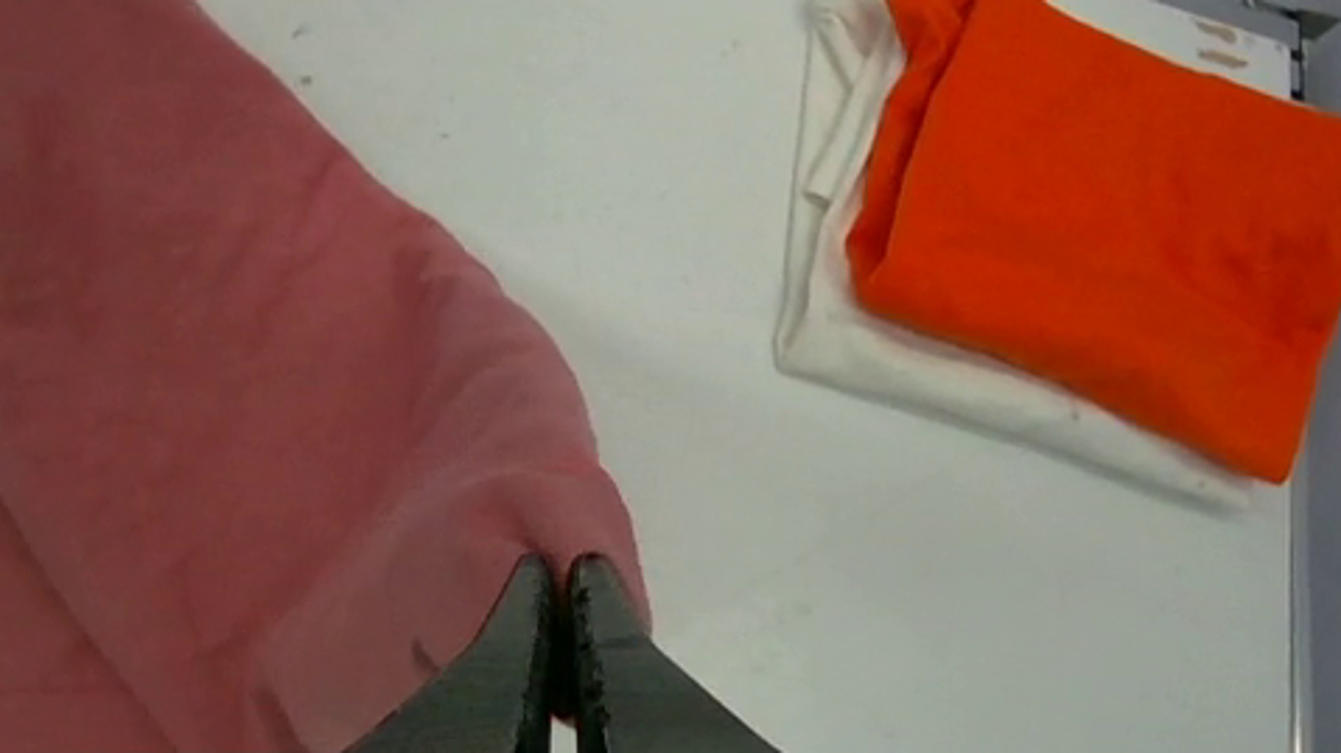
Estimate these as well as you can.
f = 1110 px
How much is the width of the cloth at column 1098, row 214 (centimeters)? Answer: About 23.5 centimeters across.
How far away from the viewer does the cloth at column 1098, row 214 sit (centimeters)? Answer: Estimated at 52.4 centimeters.
